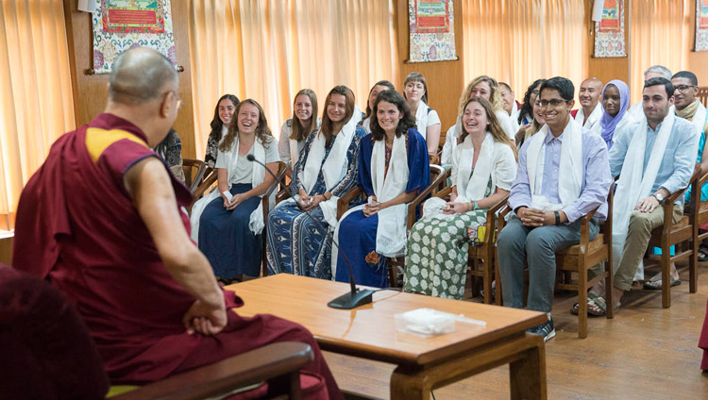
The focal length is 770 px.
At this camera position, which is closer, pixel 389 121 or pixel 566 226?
pixel 566 226

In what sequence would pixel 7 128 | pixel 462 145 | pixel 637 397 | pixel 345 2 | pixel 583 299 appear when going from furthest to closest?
1. pixel 345 2
2. pixel 7 128
3. pixel 462 145
4. pixel 583 299
5. pixel 637 397

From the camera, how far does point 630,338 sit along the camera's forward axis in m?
3.66

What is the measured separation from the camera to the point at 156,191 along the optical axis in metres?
1.65

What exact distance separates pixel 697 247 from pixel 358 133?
214cm

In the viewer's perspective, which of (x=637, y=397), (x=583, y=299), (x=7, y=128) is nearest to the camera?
(x=637, y=397)

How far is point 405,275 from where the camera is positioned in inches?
168

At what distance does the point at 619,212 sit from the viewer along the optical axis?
427 cm

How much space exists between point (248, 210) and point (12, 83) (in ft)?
6.26

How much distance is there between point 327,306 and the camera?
8.23 ft

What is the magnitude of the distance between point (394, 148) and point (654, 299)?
1.71 meters

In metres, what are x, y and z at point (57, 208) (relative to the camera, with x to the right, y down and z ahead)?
(-0.66, 0.02, 1.70)

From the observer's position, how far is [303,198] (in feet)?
16.0

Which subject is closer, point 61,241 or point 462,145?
point 61,241

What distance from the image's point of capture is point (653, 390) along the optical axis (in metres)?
2.98

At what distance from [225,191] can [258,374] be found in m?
3.57

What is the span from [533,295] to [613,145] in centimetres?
149

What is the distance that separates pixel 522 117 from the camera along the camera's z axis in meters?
6.26

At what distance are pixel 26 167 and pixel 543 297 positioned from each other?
12.3ft

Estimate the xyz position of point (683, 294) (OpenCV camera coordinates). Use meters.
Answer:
(1.89, 0.54, 4.39)

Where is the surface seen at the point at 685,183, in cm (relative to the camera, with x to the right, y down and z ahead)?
(183, -9, 423)

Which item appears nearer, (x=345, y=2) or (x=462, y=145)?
(x=462, y=145)

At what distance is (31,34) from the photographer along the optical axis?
5.34 m
